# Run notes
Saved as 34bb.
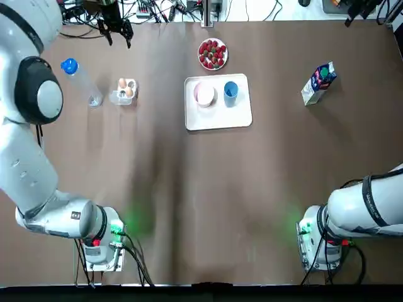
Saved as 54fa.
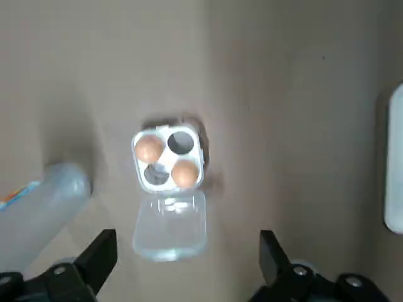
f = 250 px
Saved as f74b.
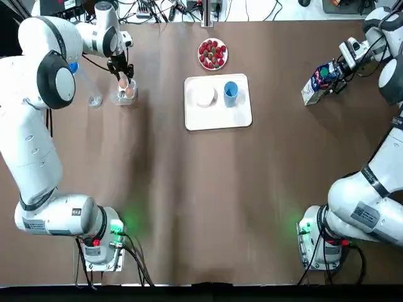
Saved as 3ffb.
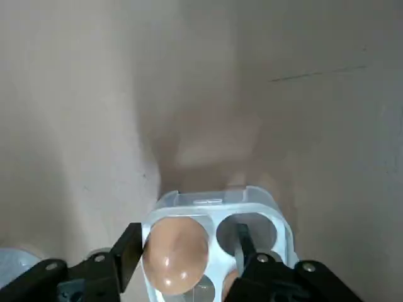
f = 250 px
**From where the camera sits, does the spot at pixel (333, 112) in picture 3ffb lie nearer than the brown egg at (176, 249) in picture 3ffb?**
no

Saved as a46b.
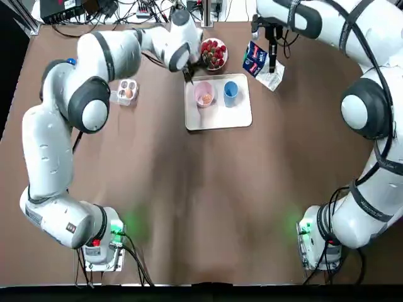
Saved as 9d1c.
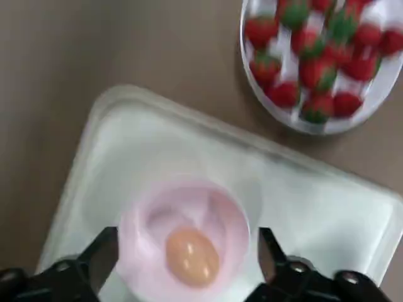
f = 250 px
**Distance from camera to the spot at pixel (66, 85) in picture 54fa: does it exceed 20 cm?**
yes

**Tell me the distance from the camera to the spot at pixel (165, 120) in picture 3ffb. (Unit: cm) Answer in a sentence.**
The spot at pixel (165, 120) in picture 3ffb appears at a camera distance of 17.9 cm.

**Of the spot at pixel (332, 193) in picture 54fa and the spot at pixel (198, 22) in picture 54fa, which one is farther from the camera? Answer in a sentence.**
Of the spot at pixel (198, 22) in picture 54fa and the spot at pixel (332, 193) in picture 54fa, the one with the larger depth is the spot at pixel (332, 193) in picture 54fa.

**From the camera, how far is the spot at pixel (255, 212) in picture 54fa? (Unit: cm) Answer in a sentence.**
Looking through the camera, the spot at pixel (255, 212) in picture 54fa is about 43.9 cm away.

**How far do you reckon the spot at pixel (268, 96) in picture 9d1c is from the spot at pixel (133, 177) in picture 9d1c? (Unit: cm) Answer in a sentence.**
In the real scene, the spot at pixel (268, 96) in picture 9d1c and the spot at pixel (133, 177) in picture 9d1c are separated by 15.5 cm, point to point.

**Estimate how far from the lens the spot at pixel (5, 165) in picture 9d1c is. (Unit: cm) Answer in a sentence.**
The spot at pixel (5, 165) in picture 9d1c has a depth from the camera of 22.0 cm.

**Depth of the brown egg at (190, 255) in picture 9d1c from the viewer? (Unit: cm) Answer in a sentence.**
The distance from the camera to the brown egg at (190, 255) in picture 9d1c is 22.6 cm.

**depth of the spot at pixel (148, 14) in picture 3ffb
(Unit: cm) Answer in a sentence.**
Measured from the camera, the spot at pixel (148, 14) in picture 3ffb is 16.0 cm away.

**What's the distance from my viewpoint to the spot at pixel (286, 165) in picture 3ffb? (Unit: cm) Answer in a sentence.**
The spot at pixel (286, 165) in picture 3ffb has a depth from the camera of 17.9 cm.

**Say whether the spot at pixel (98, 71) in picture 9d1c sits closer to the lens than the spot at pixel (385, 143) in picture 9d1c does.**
yes

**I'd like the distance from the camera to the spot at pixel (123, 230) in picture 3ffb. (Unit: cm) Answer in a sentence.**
From where the picture was taken, the spot at pixel (123, 230) in picture 3ffb is about 20.9 cm away.

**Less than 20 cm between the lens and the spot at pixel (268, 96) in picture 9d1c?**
no

